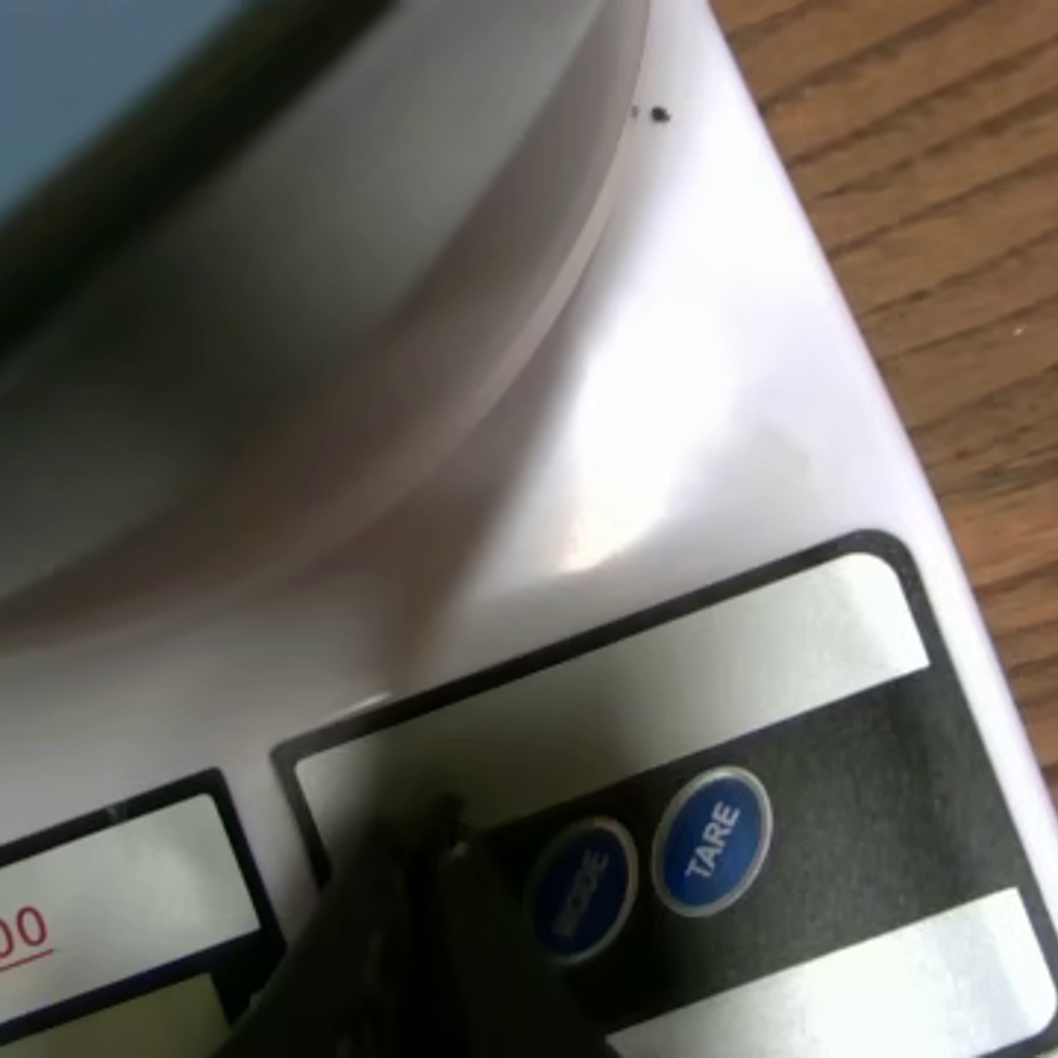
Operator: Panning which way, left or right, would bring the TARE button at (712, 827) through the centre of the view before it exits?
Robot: Right
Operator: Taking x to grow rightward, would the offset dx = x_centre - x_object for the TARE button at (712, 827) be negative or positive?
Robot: Negative
